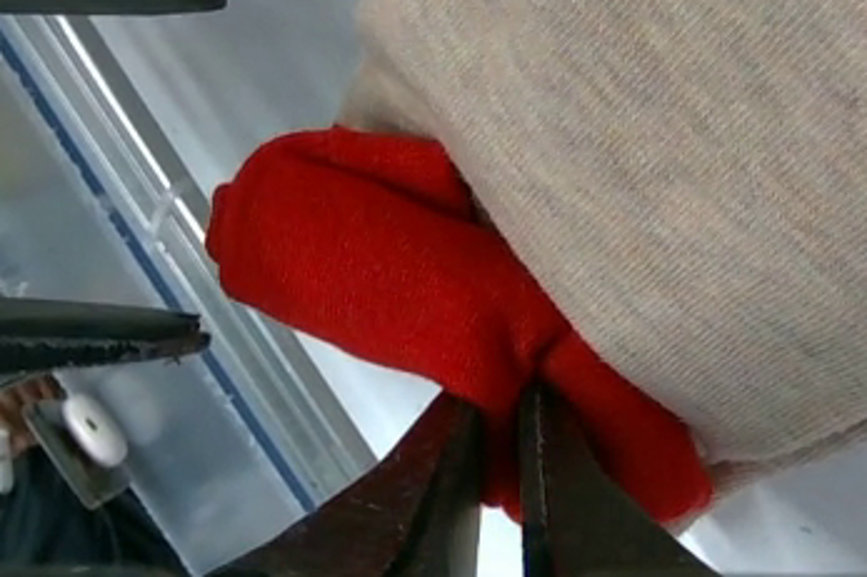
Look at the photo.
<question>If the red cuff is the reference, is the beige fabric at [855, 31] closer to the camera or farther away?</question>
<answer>closer</answer>
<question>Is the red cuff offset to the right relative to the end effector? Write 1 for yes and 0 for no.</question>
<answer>0</answer>
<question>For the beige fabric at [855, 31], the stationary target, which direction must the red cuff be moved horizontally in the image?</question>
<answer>right</answer>
